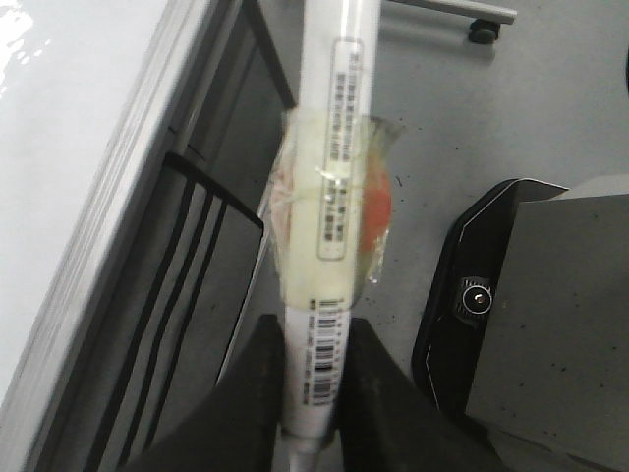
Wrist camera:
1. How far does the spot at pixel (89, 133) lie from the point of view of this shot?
Approx. 241 mm.
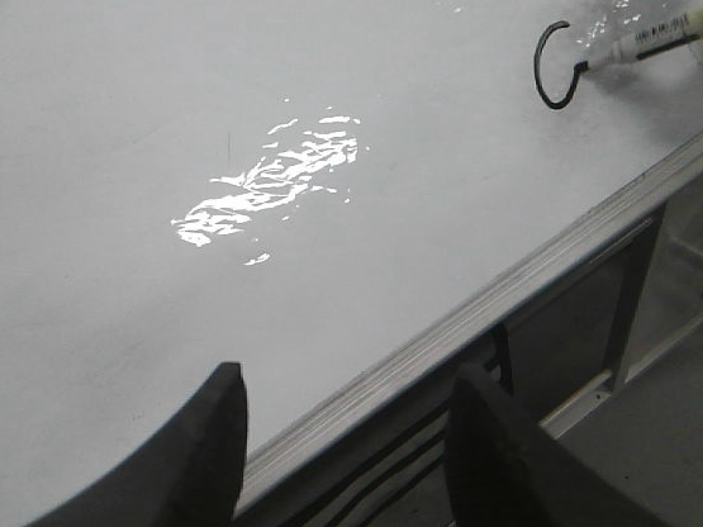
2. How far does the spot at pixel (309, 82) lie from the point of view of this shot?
Approx. 287 mm.
